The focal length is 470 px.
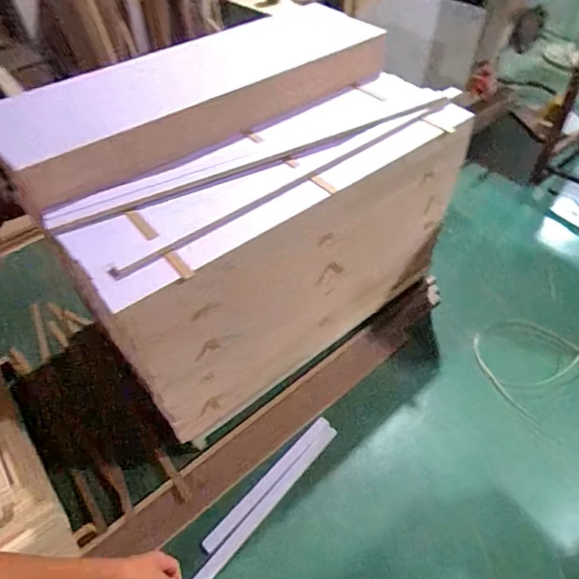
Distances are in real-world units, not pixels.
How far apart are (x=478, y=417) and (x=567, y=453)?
1.087ft

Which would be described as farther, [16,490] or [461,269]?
[461,269]

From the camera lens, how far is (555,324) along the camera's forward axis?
1.965 metres

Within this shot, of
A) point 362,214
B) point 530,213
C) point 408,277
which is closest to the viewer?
point 362,214

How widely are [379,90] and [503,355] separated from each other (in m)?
1.193

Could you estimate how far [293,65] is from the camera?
1.578 metres

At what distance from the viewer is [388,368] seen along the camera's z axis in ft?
6.522

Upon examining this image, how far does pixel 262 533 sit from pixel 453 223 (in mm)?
1725

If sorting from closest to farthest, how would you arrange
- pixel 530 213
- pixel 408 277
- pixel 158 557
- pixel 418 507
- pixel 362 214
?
pixel 158 557 → pixel 362 214 → pixel 418 507 → pixel 408 277 → pixel 530 213

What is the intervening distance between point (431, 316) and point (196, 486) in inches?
47.93

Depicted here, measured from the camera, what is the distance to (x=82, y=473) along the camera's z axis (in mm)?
1642

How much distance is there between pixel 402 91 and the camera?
63.88 inches

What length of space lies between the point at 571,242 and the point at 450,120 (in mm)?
1380

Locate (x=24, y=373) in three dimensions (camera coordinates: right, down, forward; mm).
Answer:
(-1018, 326, 1855)

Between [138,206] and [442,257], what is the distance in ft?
4.944

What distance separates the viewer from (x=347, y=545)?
145.3 centimetres

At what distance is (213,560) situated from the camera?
4.761 feet

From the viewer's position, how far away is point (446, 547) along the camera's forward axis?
1.491 m

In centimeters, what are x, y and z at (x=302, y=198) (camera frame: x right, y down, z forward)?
(3.6, -24.1, 124.3)

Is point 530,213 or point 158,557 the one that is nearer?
point 158,557

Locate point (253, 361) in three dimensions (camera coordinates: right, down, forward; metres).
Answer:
(-0.118, 0.240, 1.562)

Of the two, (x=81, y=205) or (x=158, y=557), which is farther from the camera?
(x=81, y=205)

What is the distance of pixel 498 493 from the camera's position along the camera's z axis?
1.629 meters
